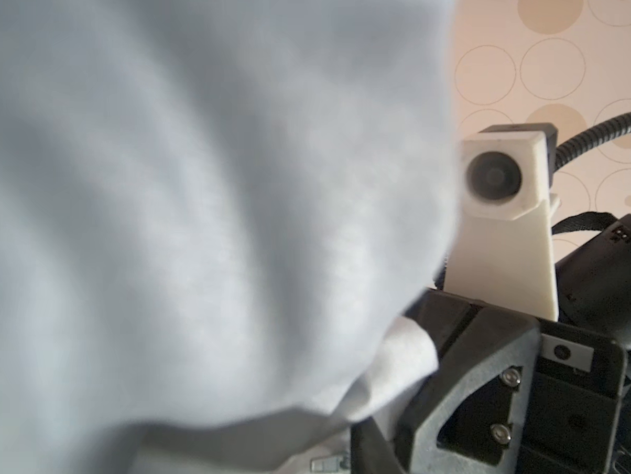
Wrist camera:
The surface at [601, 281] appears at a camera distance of 0.20 m.
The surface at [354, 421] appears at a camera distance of 0.09 m.
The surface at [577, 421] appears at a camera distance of 0.15 m.
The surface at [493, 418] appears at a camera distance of 0.15 m.
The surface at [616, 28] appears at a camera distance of 0.62 m.
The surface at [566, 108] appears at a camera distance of 0.64 m.
